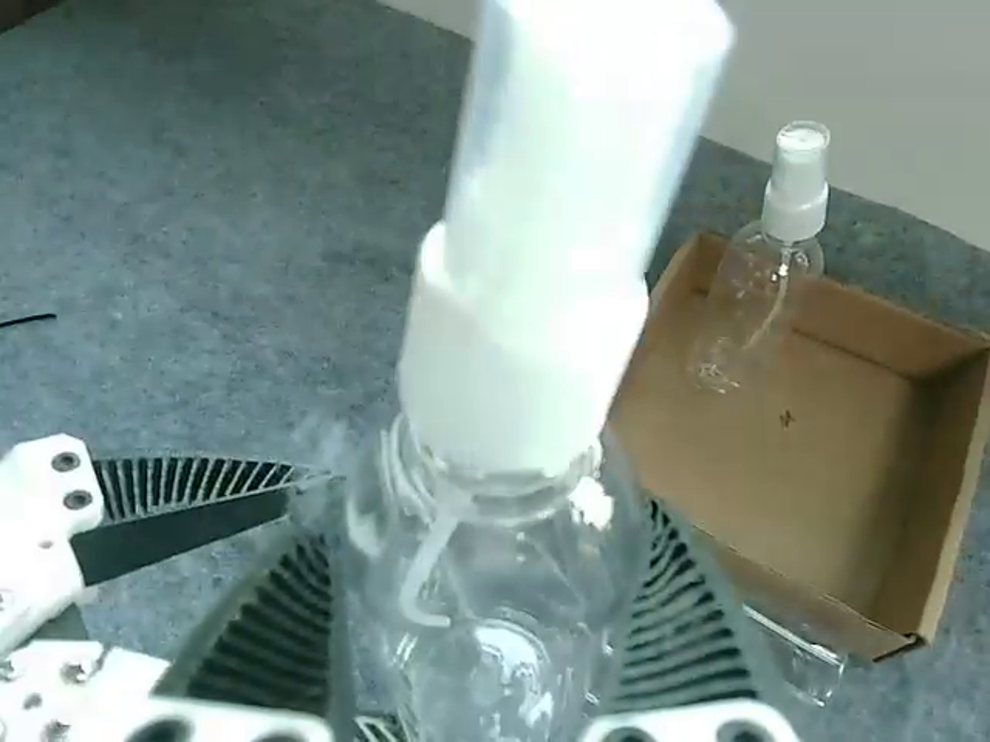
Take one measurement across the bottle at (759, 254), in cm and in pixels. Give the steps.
Physical size ≈ 3.5 cm
Edges: (731, 242), (810, 277)
Size in the image = √((810 - 731)² + (277 - 242)²) = 86 px
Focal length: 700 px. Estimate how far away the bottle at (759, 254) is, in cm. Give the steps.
Depth = focal length × physical size / size in the image = 700 × 3.5 / 86 = 28.5 cm
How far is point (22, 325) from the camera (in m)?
0.378
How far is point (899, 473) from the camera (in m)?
0.328
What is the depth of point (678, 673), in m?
0.087
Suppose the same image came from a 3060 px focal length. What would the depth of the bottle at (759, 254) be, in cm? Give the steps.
Depth = focal length × physical size / size in the image = 3060 × 3.5 / 86 = 124.5 cm
